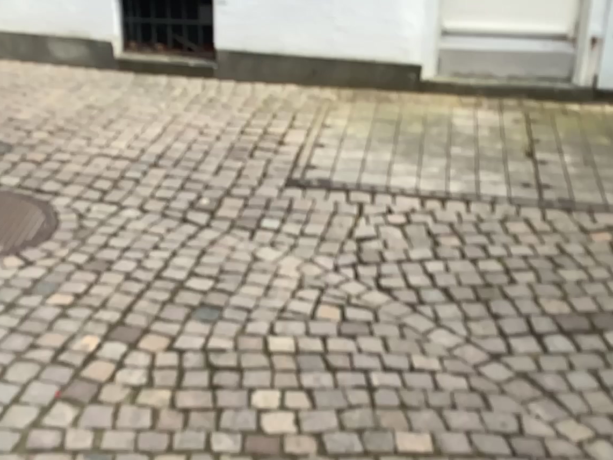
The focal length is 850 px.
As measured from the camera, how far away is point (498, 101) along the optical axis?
4657 millimetres

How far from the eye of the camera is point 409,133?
430 centimetres

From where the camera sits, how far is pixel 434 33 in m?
4.72

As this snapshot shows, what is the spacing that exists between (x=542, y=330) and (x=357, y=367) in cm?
66

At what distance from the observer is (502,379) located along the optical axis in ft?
8.45

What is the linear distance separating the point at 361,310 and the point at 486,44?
2401 millimetres

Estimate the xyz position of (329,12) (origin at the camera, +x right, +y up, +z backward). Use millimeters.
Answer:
(128, 1218, -4763)

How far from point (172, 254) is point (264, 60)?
208cm

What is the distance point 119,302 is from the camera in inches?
111

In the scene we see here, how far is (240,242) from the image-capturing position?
332 cm

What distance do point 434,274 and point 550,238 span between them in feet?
1.87

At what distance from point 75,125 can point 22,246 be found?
1.29 m

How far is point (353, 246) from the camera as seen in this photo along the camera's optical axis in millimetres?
3318

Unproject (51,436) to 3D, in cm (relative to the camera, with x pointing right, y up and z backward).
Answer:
(-66, -53, -217)

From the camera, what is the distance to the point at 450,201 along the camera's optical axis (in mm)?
3674

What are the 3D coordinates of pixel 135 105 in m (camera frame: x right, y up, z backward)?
(-0.93, 0.68, -4.56)

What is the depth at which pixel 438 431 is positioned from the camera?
7.62ft
